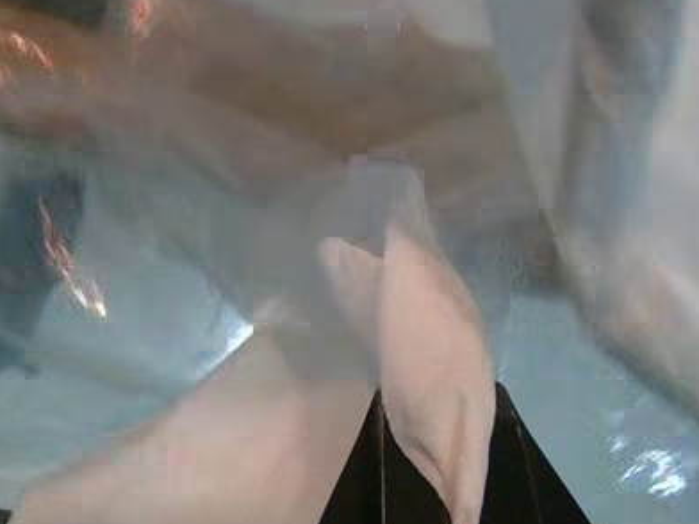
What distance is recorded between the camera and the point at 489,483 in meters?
0.076

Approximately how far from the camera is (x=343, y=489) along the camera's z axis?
0.251ft

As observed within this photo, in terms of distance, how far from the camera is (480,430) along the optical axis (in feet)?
0.254

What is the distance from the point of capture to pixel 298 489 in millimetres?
116

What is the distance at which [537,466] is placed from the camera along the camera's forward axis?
0.077 metres

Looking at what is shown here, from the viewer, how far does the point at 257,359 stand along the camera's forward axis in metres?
0.142

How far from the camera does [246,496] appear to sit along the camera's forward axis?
122 mm

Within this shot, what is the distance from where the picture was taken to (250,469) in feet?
0.415
